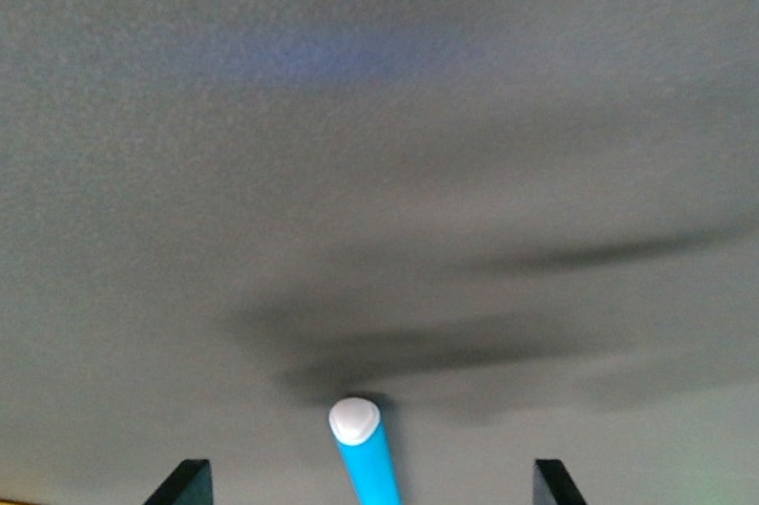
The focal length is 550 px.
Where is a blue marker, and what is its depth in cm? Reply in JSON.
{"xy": [370, 481], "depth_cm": 18.1}
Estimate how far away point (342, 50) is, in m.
0.089
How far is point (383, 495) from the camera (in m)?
0.191
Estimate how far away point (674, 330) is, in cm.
14.2
